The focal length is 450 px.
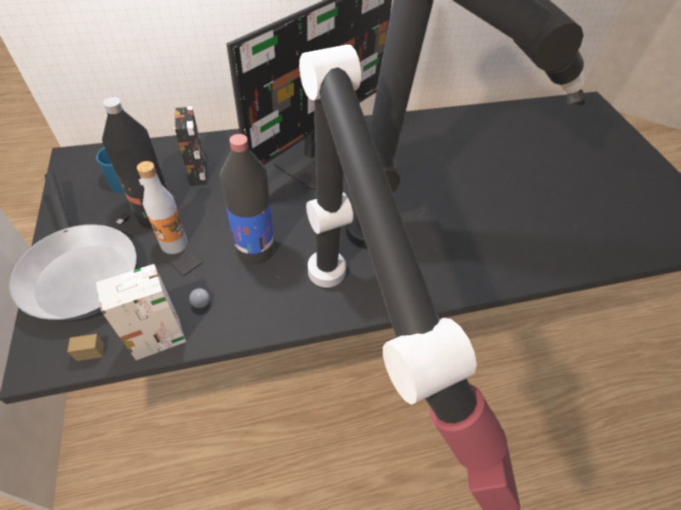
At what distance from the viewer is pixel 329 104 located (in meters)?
0.601

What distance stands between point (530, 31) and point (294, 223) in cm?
63.0

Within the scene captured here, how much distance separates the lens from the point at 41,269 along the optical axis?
97.0 cm

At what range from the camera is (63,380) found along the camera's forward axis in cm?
83.2

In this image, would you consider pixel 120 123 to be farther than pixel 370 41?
No

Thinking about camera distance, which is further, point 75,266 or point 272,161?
point 272,161

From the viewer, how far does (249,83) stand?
0.893 m

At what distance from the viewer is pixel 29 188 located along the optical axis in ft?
7.117

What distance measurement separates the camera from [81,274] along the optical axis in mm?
970

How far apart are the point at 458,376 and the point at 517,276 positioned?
0.674 meters

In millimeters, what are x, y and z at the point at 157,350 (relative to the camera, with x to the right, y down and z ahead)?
(-351, 184, 871)

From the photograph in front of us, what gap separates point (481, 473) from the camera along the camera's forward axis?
1.601 feet

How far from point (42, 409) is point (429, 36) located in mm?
1624

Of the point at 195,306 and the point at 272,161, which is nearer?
the point at 195,306

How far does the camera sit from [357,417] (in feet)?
5.184

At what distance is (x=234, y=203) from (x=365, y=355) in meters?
1.030

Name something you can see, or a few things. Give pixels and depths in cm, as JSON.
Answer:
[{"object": "pan", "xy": [69, 266], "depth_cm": 98.2}, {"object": "box", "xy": [190, 145], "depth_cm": 106.2}, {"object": "bottle", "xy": [162, 211], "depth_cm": 91.7}]

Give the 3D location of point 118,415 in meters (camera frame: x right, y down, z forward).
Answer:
(-0.756, 0.547, 1.543)
